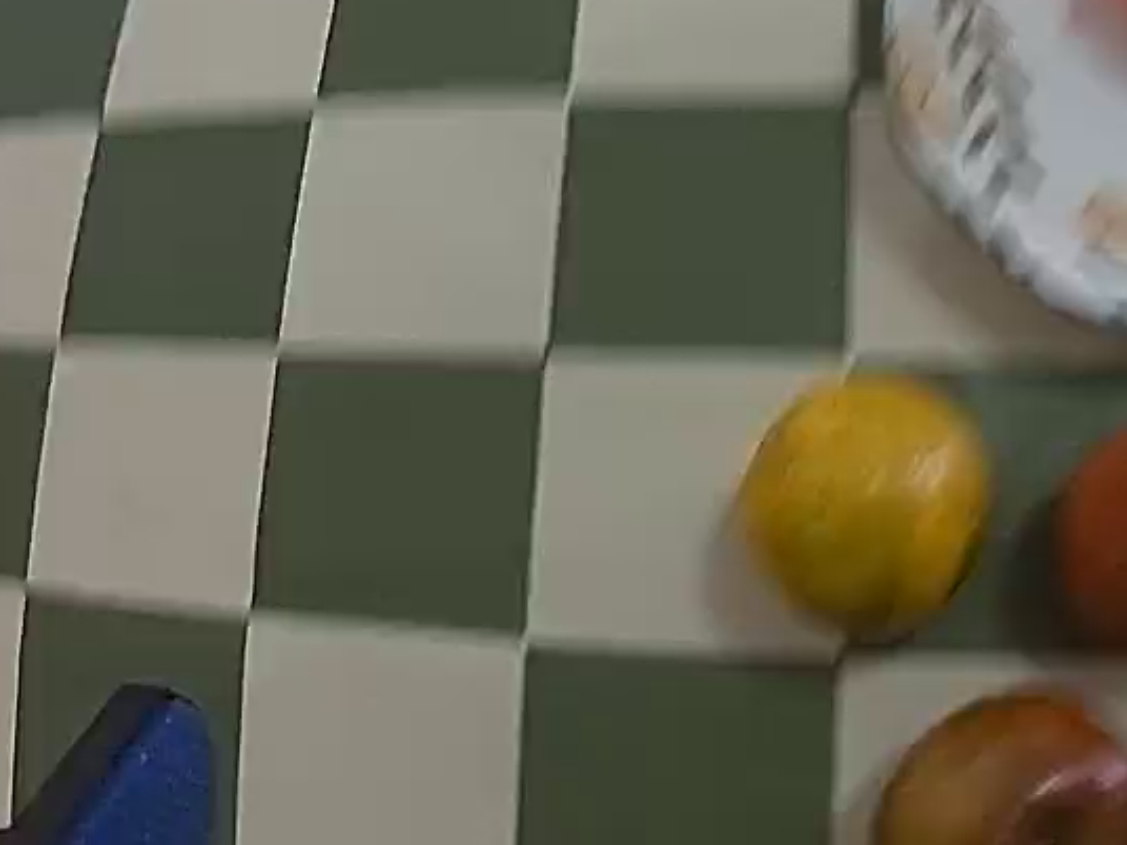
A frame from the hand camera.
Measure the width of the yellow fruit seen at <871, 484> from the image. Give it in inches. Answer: 2.1 inches.
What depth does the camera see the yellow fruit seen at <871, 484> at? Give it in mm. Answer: 271 millimeters.
